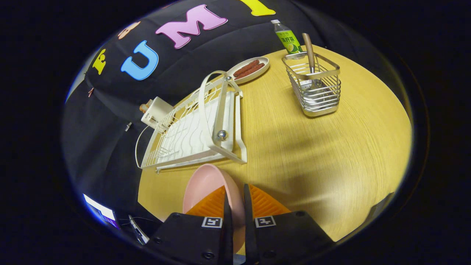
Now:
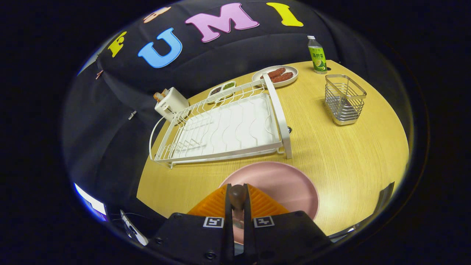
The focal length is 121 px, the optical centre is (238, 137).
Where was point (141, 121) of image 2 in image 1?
[137, 131]
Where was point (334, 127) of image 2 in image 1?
[304, 121]
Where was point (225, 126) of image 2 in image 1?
[193, 131]
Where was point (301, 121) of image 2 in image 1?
[263, 118]
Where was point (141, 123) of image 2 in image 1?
[137, 132]
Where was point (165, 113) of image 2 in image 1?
[150, 123]
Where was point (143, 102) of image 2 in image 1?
[136, 114]
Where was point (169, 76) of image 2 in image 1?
[153, 85]
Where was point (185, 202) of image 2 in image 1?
[166, 204]
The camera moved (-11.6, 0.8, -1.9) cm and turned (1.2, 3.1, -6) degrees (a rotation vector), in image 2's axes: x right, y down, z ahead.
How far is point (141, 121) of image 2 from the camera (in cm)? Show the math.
Same point in image 1: (137, 131)
Lens distortion: too large to triangulate
Estimated depth ≈ 78.6 cm
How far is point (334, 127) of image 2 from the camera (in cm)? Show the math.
Same point in image 1: (304, 121)
Lens distortion: too large to triangulate
Estimated depth ≈ 21.8 cm
